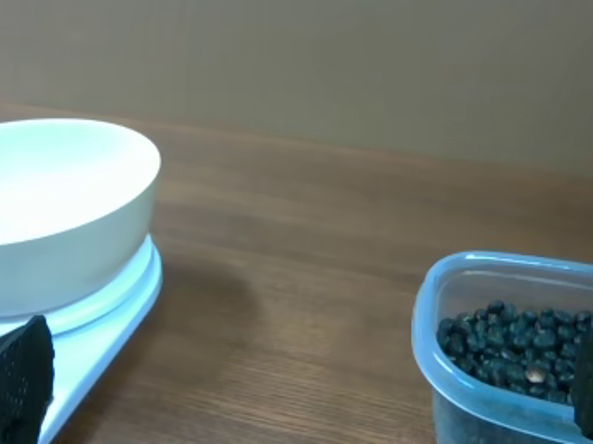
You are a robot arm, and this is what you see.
<question>Answer left or right: which side of the hand is the white bowl at (4, 211) on in the photo? Return JSON.</question>
<answer>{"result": "left"}</answer>
<question>Would the gripper's fingertips pass the white bowl at (4, 211) on a forward move of 60 cm? Return JSON.</question>
<answer>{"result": true}</answer>
